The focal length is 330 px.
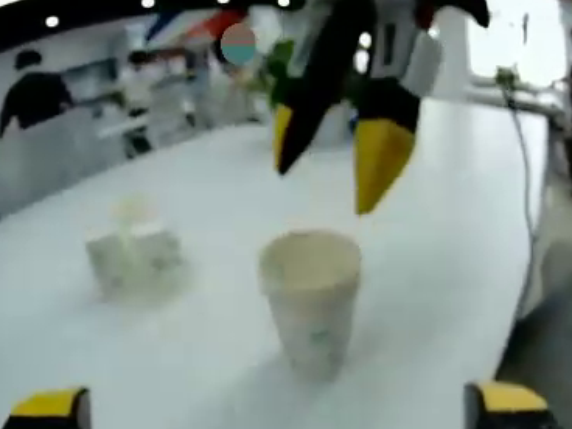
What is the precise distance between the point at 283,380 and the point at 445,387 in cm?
12.8

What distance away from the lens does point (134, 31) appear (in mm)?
4373

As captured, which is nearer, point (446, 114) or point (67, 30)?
point (446, 114)

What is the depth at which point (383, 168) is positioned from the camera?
6.40 inches

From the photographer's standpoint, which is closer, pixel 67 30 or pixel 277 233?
pixel 277 233

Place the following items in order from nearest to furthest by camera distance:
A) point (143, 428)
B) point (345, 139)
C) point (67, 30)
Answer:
1. point (143, 428)
2. point (345, 139)
3. point (67, 30)

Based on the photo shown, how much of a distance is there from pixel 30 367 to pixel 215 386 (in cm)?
22.3

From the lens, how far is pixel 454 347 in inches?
9.47

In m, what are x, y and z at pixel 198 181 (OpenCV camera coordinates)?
(-0.201, -0.079, 0.746)

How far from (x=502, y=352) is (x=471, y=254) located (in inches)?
6.15

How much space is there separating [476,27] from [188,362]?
5.683 metres

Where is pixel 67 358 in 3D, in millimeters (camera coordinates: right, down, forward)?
(-228, 145, 266)

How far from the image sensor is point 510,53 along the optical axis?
367.8cm

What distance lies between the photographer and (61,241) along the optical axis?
1.785 ft

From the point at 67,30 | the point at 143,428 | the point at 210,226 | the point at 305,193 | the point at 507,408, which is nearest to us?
the point at 507,408

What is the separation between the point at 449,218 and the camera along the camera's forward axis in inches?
17.48

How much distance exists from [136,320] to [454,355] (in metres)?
0.316

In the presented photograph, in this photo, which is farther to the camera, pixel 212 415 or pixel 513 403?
pixel 212 415

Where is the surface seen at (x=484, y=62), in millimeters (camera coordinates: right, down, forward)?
(3058, -2410, 4073)

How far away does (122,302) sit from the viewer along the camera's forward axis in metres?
0.350

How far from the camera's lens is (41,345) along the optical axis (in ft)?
0.925

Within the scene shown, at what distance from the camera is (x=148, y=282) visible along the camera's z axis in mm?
384

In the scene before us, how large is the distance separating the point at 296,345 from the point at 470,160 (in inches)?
26.09
